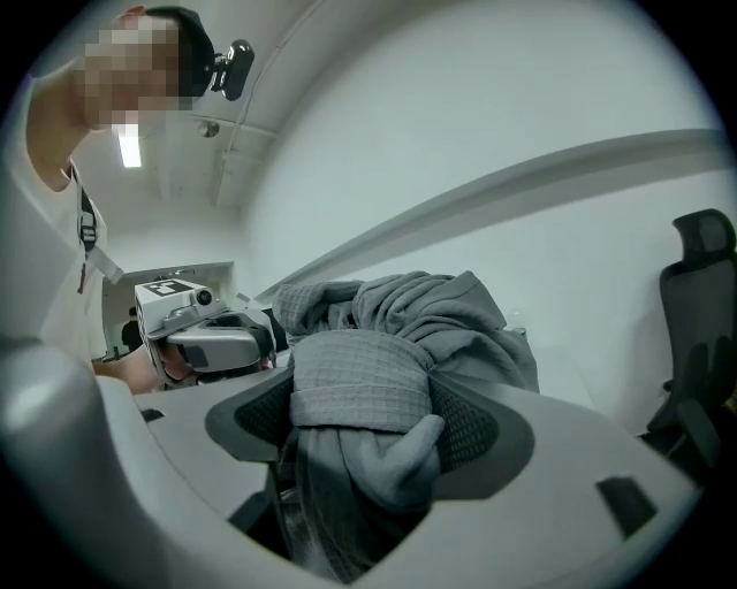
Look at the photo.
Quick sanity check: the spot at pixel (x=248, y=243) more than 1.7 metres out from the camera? Yes.
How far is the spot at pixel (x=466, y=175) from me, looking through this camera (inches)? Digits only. 20.1
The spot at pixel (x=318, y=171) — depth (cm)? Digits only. 104.6
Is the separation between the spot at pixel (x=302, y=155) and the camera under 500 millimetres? No.
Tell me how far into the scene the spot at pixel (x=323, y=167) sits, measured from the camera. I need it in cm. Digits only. 100.8
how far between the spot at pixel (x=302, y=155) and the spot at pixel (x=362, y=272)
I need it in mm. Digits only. 1068
